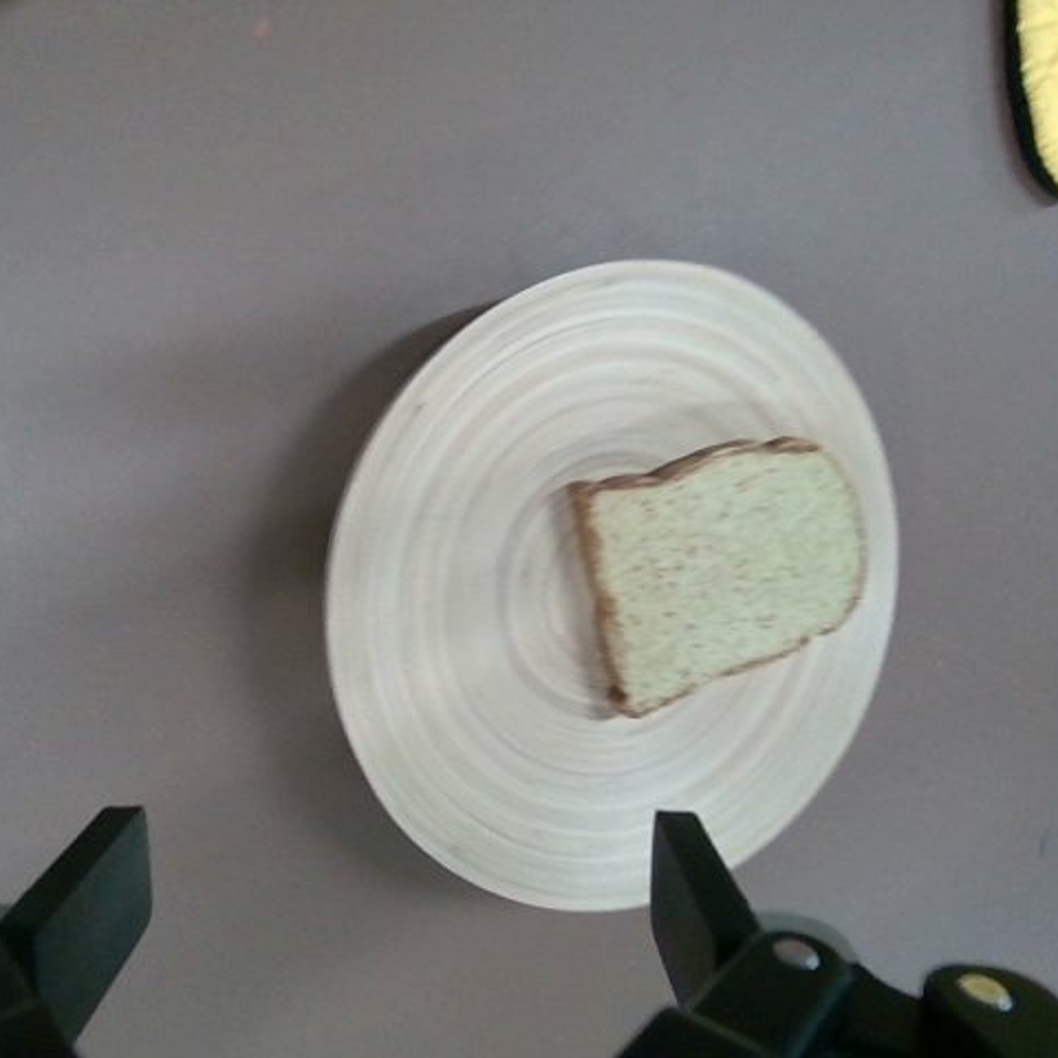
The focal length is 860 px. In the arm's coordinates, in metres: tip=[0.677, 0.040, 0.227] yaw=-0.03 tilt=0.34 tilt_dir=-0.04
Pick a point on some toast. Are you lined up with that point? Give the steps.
Toast: pixel (724, 569)
Going straight down, the gripper lands at: (259, 639)
Error right in the picture ≈ 0.219 m
Error up in the picture ≈ 0.022 m
Picture right, in the arm's axes = (cos(yaw), sin(yaw)) = (cos(-0.03), sin(-0.03)) = (1.000, -0.030)
Picture up, in the arm's axes = (-sin(yaw), cos(yaw)) = (0.030, 1.000)
Move = error right × picture right + error up × picture up = 0.219 × (1.000, -0.030) + 0.022 × (0.030, 1.000) = (0.220, 0.015) m
Target = tip + move = (0.677, 0.040) + (0.220, 0.015) = (0.897, 0.055) m
Length of the move = √(0.220² + 0.015²) = 0.221 m
Lined up (within 0.02 m)? 0.221 ≥ 0.02, so no
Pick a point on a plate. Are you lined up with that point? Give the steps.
Plate: pixel (448, 596)
Going straight down, the gripper lands at: (259, 639)
Error right in the picture ≈ 0.082 m
Error up in the picture ≈ 0.016 m
Picture right, in the arm's axes = (cos(yaw), sin(yaw)) = (cos(-0.03), sin(-0.03)) = (1.000, -0.030)
Picture up, in the arm's axes = (-sin(yaw), cos(yaw)) = (0.030, 1.000)
Move = error right × picture right + error up × picture up = 0.082 × (1.000, -0.030) + 0.016 × (0.030, 1.000) = (0.082, 0.014) m
Target = tip + move = (0.677, 0.040) + (0.082, 0.014) = (0.759, 0.054) m
Length of the move = √(0.082² + 0.014²) = 0.083 m
Lined up (within 0.02 m)? 0.083 ≥ 0.02, so no
